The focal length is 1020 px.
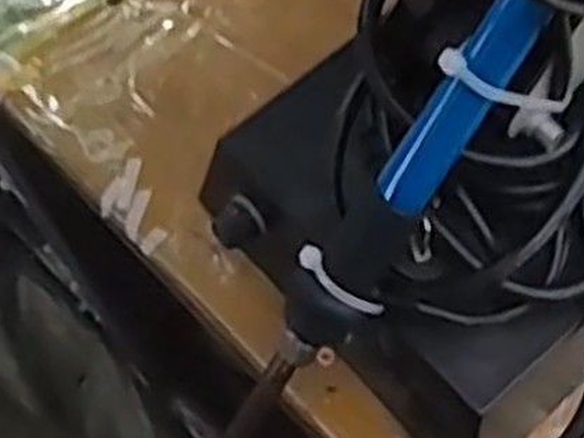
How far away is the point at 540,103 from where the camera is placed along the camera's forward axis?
10.50 inches

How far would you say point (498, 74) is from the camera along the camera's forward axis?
0.800 ft

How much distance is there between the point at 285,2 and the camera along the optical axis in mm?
417

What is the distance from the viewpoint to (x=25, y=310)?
0.926m

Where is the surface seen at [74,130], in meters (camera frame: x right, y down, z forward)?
(-0.081, -0.033, 0.395)

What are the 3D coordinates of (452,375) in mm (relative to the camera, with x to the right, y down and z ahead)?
(47, 46, 294)

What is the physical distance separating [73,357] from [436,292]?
67.6 cm

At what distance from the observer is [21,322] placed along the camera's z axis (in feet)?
2.997

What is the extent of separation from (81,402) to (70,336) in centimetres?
7.3

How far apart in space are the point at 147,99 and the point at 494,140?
0.551 feet

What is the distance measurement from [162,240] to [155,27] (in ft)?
0.299

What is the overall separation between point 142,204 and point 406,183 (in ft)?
0.457

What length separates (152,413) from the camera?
0.884m

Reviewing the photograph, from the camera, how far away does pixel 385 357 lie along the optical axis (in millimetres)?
311

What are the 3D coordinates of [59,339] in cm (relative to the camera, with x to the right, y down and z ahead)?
(-20.2, 10.6, 91.6)

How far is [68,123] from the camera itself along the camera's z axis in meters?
0.396

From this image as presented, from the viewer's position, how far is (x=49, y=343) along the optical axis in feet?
2.981
